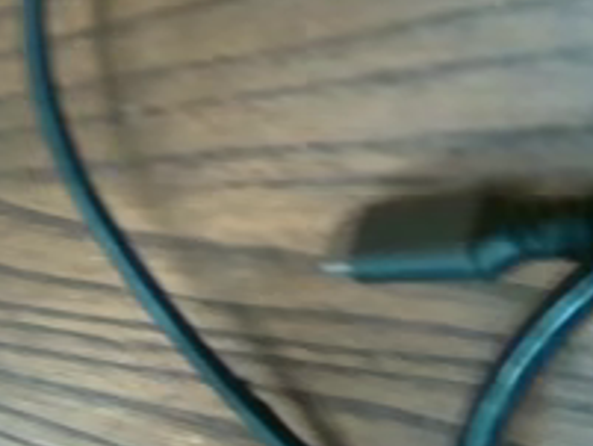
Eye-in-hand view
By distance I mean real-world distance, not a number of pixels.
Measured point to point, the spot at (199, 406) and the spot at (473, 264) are 7 centimeters apart.
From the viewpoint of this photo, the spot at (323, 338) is 15 centimeters away.
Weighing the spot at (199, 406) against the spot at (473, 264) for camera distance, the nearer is the spot at (473, 264).
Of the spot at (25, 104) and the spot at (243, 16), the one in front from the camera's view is the spot at (243, 16).
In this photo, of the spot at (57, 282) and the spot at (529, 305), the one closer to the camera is the spot at (529, 305).
